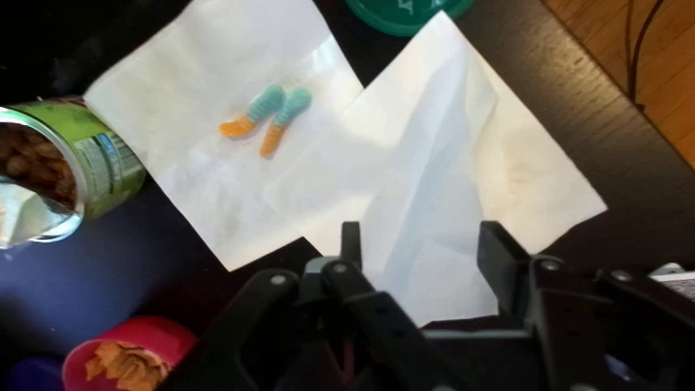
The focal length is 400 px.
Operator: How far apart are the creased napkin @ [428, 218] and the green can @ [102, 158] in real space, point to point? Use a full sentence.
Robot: The creased napkin @ [428, 218] and the green can @ [102, 158] are 217 millimetres apart.
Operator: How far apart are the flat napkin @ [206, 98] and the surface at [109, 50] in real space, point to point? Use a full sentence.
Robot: The flat napkin @ [206, 98] and the surface at [109, 50] are 75 millimetres apart.
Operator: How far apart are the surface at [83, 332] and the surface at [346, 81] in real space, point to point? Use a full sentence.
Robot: The surface at [83, 332] and the surface at [346, 81] are 344 millimetres apart.
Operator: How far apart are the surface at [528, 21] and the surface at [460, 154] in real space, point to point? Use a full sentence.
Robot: The surface at [528, 21] and the surface at [460, 154] are 84 millimetres apart.
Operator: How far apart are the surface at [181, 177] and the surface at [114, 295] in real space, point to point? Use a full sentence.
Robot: The surface at [181, 177] and the surface at [114, 295] are 143 millimetres apart.
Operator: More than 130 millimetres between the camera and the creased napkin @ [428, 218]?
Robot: Yep.
